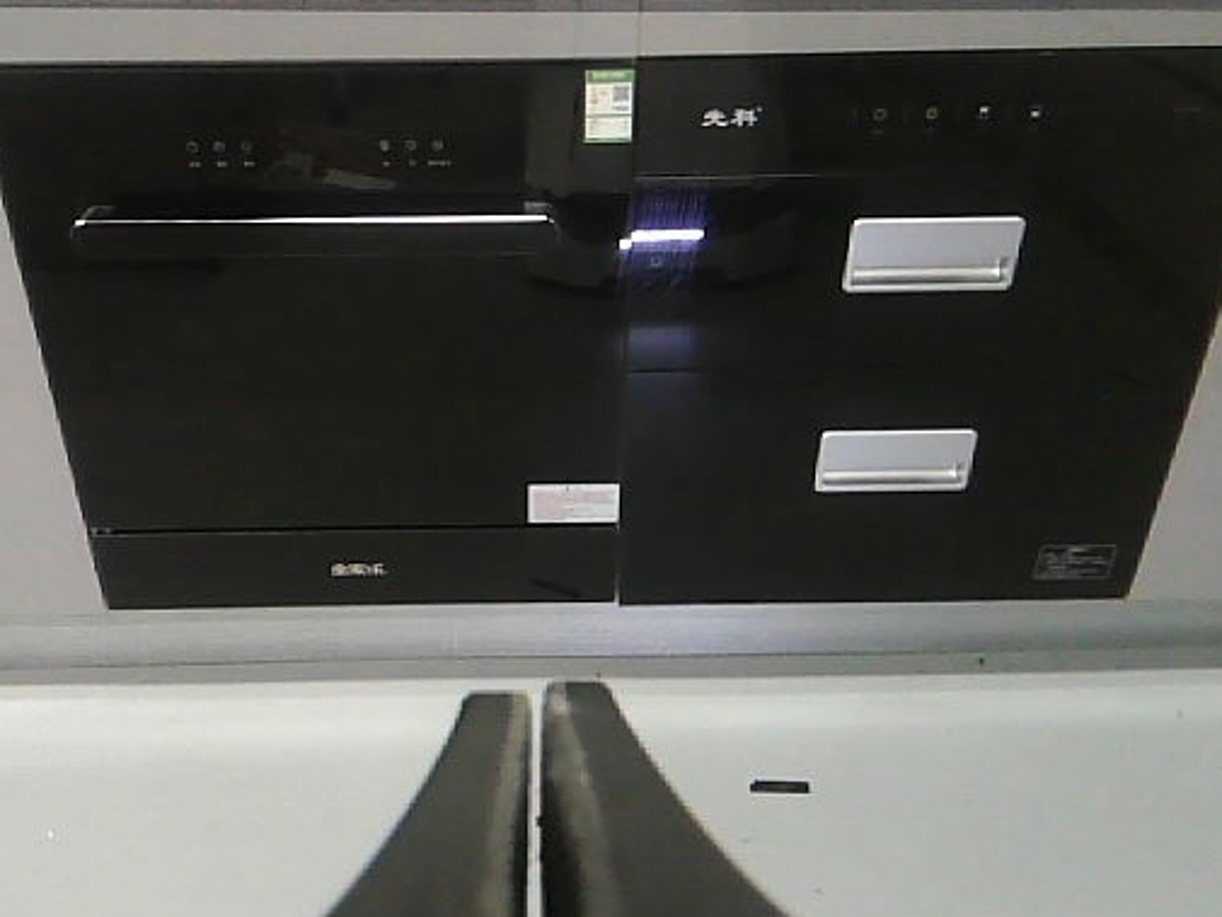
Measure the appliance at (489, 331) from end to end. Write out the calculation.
Physical span ~ 112.9 cm
Endpoints: (39, 338), (1212, 320)
Span in the image = sqrt((1212 - 39)**2 + (338 - 320)**2) = 1173 px
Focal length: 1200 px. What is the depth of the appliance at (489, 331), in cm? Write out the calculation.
Distance = focal length * physical span / span in the image = 1200 * 112.9 / 1173 = 115.5 cm
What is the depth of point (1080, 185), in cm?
109.6
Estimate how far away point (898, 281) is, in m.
1.145
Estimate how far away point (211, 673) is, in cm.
140.8
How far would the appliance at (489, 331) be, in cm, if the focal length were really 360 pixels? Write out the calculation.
Distance = focal length * physical span / span in the image = 360 * 112.9 / 1173 = 34.6 cm
